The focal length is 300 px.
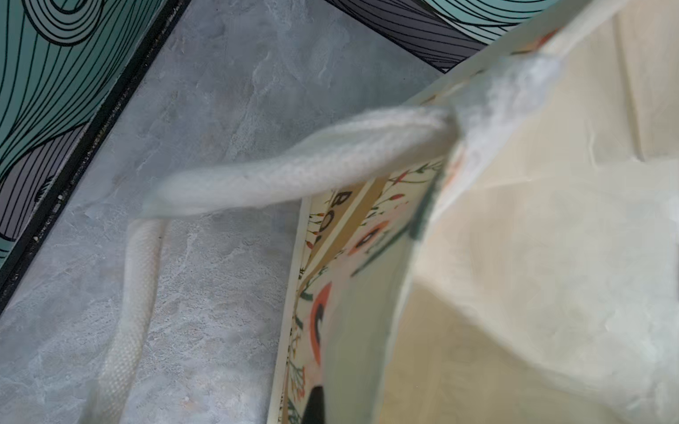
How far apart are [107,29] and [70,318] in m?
0.322

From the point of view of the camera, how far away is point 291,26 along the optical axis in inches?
18.56

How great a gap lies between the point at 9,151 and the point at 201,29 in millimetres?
263

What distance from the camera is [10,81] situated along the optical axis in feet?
0.874

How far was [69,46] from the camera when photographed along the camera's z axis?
31.9 cm

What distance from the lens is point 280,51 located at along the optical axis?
45.3 centimetres

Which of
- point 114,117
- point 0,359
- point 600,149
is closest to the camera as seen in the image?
point 600,149

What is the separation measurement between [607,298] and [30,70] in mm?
528

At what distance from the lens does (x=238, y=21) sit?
1.451 ft

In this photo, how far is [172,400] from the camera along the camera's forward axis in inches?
11.60

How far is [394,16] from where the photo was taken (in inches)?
20.61

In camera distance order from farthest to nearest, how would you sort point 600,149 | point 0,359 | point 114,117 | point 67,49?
point 114,117, point 67,49, point 0,359, point 600,149

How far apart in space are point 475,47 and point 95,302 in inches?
25.26

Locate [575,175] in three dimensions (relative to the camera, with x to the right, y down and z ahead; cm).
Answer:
(14.2, -2.0, 19.1)

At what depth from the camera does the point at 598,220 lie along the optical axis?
20.4 cm

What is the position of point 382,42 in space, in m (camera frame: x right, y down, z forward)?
(0.068, -0.261, 0.524)

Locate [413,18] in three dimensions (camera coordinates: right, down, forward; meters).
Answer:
(0.118, -0.293, 0.521)

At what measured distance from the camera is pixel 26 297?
0.904ft

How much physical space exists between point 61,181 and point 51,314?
6.26 inches

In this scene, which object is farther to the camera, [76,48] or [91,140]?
[91,140]

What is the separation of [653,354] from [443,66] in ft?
1.610

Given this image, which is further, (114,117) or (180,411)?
(114,117)

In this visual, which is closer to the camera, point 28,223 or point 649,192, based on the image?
point 649,192
